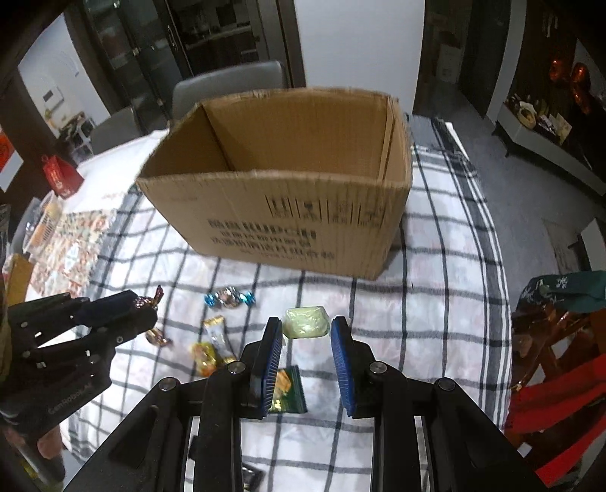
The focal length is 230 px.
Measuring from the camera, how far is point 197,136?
0.24 metres

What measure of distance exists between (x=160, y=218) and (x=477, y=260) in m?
0.50

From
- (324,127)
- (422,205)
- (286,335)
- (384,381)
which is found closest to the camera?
(384,381)

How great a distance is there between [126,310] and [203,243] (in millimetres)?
134

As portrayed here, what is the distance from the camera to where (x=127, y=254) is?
0.32 m

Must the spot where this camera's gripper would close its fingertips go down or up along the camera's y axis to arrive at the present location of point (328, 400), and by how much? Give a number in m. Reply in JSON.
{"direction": "down", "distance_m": 0.107}

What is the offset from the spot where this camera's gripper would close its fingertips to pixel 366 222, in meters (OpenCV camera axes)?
(0.040, -0.063, 0.028)

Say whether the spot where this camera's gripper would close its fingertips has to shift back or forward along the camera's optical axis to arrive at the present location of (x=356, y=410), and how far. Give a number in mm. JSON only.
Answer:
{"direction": "back", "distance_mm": 62}

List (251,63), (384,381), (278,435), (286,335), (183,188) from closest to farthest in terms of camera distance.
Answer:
(384,381)
(286,335)
(183,188)
(278,435)
(251,63)

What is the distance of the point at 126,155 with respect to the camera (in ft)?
1.66

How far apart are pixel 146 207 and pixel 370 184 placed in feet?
1.40

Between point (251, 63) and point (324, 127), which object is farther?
point (251, 63)

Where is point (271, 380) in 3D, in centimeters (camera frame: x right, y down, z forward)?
(-1.4, 4.9, 8.6)

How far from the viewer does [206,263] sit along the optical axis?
0.962 ft

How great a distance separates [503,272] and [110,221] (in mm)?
716

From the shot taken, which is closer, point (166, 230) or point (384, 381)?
point (384, 381)

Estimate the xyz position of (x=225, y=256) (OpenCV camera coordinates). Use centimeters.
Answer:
(-10.0, -0.6, 27.7)

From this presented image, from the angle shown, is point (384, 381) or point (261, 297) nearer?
point (384, 381)

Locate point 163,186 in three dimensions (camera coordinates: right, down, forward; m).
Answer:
(-0.120, -0.062, 0.161)

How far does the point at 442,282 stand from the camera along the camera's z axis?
0.25 metres

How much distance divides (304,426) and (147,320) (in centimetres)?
18.1

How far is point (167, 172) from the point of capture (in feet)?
0.68

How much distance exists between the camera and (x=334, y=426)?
194 millimetres

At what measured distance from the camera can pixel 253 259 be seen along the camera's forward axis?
268mm

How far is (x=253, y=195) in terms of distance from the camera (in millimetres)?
154

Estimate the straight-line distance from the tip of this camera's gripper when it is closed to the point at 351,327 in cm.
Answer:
12.4

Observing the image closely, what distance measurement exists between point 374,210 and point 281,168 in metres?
0.21
